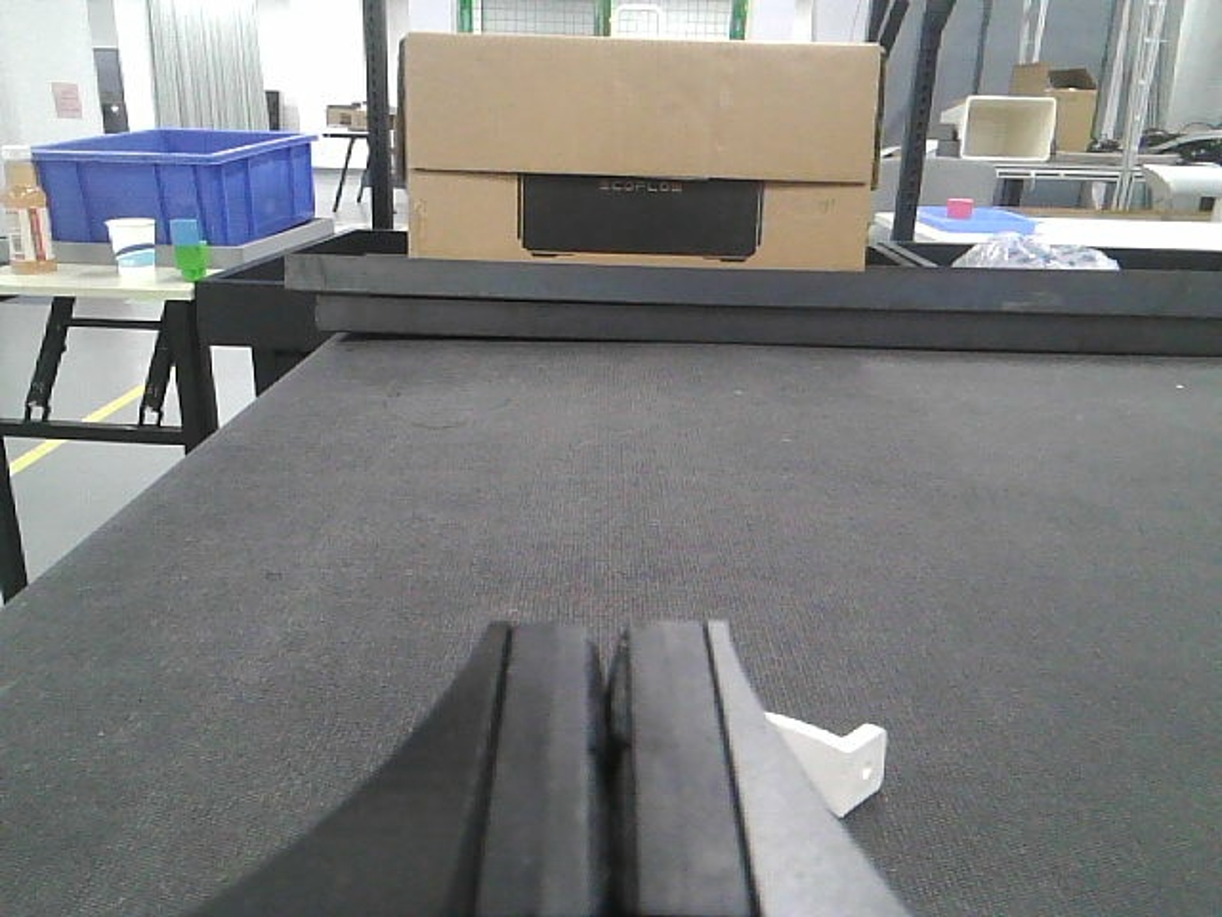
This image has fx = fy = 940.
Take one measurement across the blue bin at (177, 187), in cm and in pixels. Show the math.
True size ≈ 43.7 cm
Edge pixels: (44, 187), (312, 187)
Size in pixels = 312 − 44 = 268 px
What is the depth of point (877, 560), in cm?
51.7
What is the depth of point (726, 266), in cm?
95.8
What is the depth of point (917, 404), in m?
0.787
